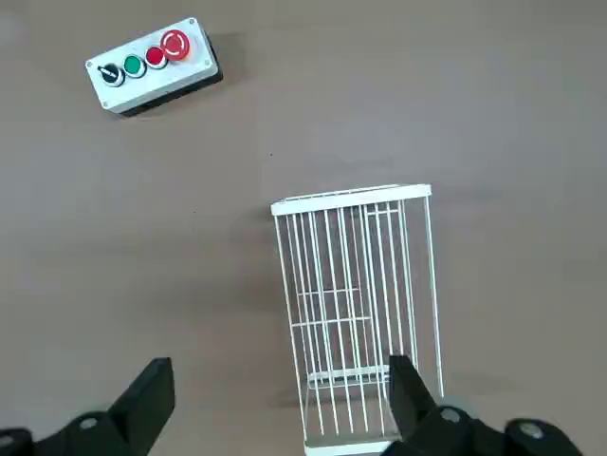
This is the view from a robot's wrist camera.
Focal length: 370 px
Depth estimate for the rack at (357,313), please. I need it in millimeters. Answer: 599 mm.
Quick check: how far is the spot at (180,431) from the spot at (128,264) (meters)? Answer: 0.308 m.
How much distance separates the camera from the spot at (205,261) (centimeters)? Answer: 60.0 cm.
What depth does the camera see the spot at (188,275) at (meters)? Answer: 0.604 m.
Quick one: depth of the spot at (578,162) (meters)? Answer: 0.555 m.
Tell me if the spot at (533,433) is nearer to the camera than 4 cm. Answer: No.
